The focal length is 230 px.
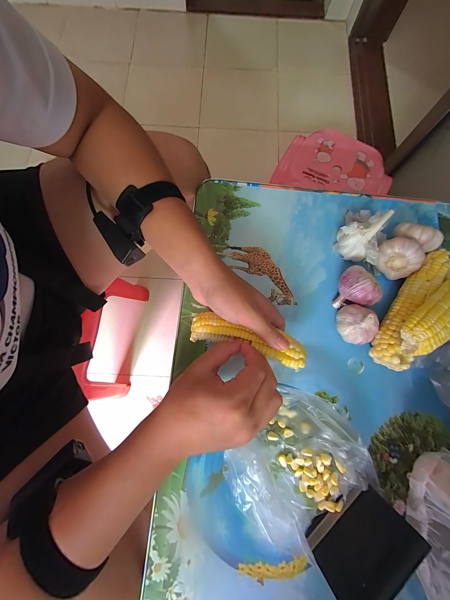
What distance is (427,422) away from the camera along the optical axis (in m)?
0.307

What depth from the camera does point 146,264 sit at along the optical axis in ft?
2.753

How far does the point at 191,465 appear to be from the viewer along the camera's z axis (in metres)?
0.285

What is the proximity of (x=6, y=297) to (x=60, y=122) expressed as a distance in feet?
0.577

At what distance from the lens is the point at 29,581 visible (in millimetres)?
175

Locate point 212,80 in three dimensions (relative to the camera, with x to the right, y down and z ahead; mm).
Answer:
(-58, -1027, 1090)

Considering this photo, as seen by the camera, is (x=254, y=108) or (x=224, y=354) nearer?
(x=224, y=354)

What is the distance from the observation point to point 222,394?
0.193 m

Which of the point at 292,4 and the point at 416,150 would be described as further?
the point at 292,4

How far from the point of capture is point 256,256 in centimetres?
34.6

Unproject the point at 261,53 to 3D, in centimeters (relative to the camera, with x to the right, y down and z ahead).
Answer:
(17.2, -115.2, 109.2)

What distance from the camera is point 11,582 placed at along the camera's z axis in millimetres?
172

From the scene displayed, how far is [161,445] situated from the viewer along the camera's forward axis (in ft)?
0.675

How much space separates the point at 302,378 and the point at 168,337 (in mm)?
578

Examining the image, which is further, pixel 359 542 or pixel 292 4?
pixel 292 4

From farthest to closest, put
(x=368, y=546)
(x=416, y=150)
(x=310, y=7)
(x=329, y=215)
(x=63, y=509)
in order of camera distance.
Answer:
1. (x=310, y=7)
2. (x=416, y=150)
3. (x=329, y=215)
4. (x=368, y=546)
5. (x=63, y=509)

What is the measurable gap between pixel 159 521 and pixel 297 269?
1.189 feet

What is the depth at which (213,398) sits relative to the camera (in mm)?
193

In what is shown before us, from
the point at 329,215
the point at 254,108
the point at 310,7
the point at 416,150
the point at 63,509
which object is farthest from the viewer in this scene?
the point at 310,7

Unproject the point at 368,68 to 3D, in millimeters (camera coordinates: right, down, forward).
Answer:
(722, -1159, 1172)

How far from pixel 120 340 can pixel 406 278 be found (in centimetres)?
79.3

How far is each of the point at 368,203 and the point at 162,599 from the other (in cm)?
58.8

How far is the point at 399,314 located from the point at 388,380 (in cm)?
9.2
